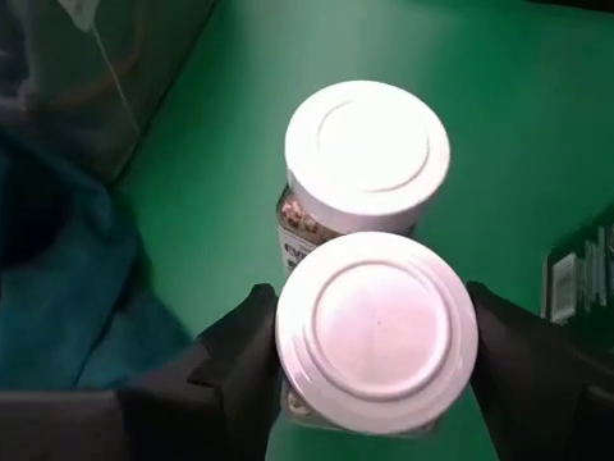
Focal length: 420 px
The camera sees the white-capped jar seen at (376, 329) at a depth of 8.7 centimeters.
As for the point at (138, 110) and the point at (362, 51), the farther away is the point at (362, 51).
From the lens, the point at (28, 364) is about 14.9 centimeters away.
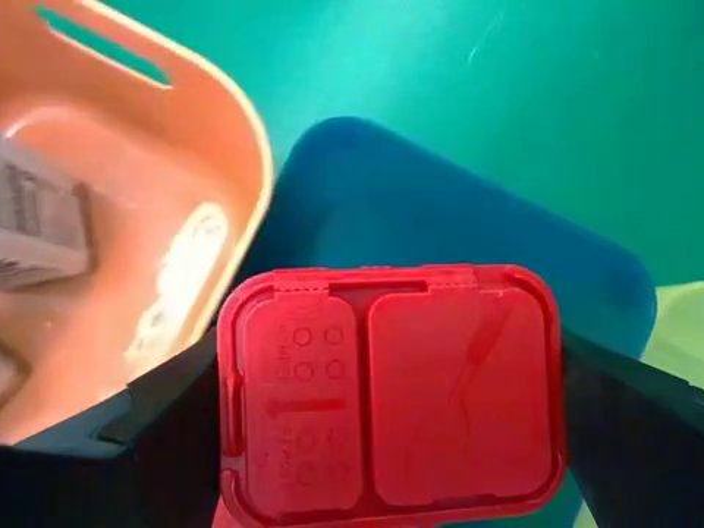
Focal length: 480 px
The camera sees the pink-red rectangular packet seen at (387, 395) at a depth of 8.2 centimeters.
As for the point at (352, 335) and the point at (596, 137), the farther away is the point at (596, 137).
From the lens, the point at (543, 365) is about 8.6 centimeters away.
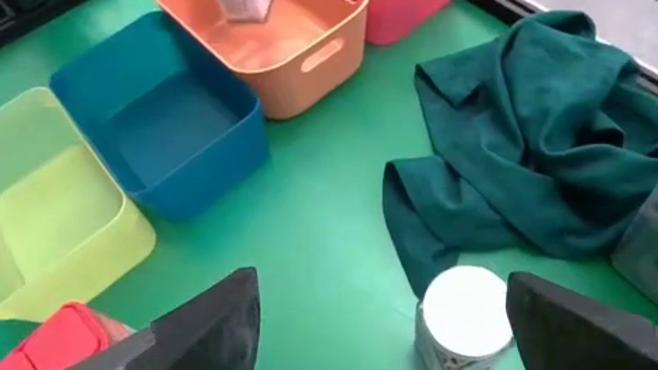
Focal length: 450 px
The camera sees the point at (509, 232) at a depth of 33.0 centimeters.
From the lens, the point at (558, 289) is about 9.0 centimeters away.
